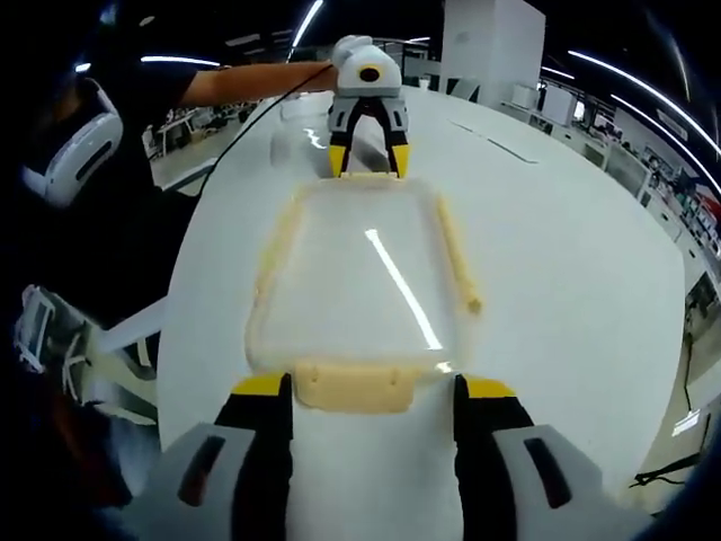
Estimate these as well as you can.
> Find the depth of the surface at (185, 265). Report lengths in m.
The surface at (185, 265) sits about 0.175 meters away.
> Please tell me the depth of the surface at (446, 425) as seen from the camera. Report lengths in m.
About 0.102 meters.
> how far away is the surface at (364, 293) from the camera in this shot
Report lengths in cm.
Roughly 15.8 centimeters.
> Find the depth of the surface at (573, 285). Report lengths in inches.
6.4 inches, roughly.
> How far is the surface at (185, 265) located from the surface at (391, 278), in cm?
About 19.2 centimeters, straight-line.
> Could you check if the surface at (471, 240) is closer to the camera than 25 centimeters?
yes
